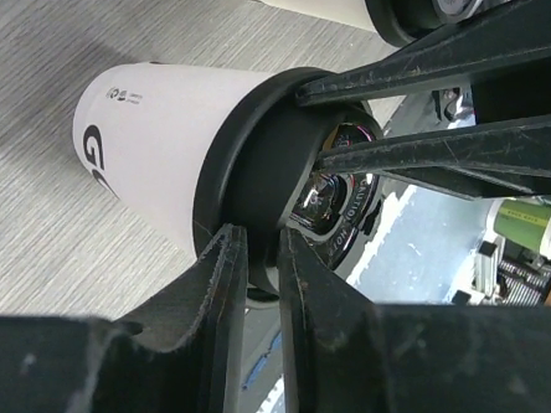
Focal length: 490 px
The depth at point column 317, row 236 is 16.4 centimeters.
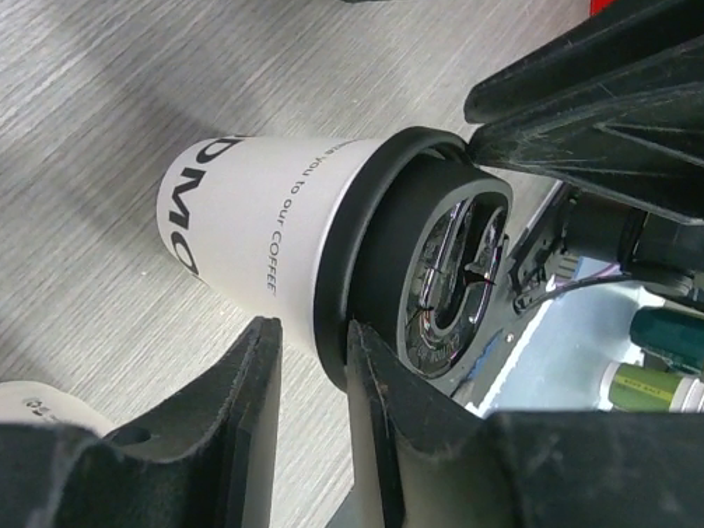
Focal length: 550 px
The depth at point column 350, row 342 is 12.6 centimeters.
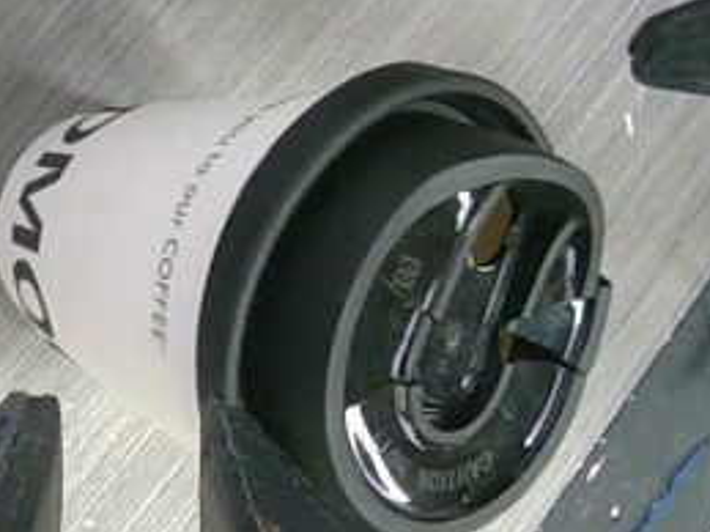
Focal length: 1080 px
The depth at point column 670, row 426 is 48.5 centimeters.
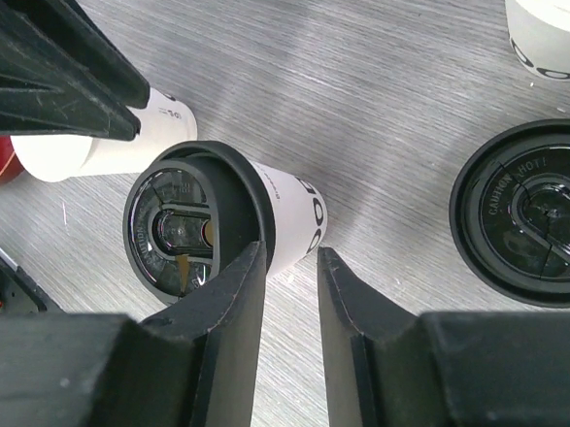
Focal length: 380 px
The depth at point column 156, row 165 is 18.3 centimeters.
